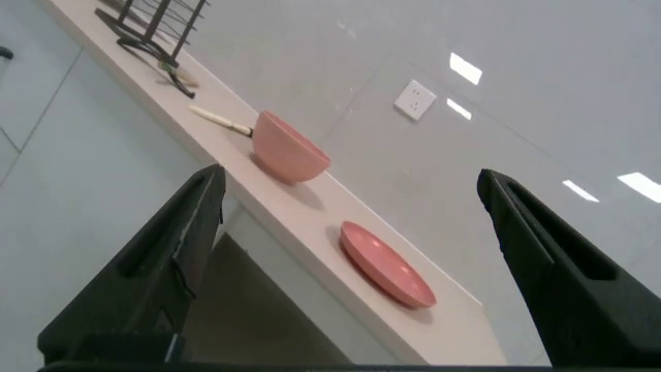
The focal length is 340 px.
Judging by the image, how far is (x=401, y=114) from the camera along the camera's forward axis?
0.960 meters

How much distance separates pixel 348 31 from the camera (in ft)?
3.376

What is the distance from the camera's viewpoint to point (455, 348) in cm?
44.3

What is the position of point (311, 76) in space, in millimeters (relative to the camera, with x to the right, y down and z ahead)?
(-51, -334, 1051)

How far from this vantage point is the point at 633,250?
776mm

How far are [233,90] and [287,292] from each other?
0.891 m

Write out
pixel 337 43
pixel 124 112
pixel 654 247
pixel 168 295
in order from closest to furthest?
pixel 168 295 → pixel 124 112 → pixel 654 247 → pixel 337 43

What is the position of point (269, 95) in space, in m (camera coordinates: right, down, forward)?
(-0.189, -0.286, 1.090)

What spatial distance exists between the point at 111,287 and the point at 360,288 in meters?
0.348

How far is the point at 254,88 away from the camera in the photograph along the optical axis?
1.108 meters

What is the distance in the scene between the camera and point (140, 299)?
6.8 centimetres

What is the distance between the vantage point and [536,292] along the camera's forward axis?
0.089 m

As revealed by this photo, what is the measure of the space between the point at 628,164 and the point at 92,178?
3.646ft

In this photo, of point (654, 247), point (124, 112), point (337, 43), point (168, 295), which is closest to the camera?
point (168, 295)

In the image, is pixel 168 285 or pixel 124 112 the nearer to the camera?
pixel 168 285

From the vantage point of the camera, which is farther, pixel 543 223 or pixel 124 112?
pixel 124 112

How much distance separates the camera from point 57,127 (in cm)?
55.0

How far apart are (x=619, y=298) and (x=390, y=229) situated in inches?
34.05

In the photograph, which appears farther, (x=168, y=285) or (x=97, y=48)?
(x=97, y=48)

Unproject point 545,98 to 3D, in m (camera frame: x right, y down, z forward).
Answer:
(0.558, -0.218, 0.854)

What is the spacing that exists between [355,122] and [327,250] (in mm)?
630

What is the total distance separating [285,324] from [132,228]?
0.266m

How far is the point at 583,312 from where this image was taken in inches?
2.84
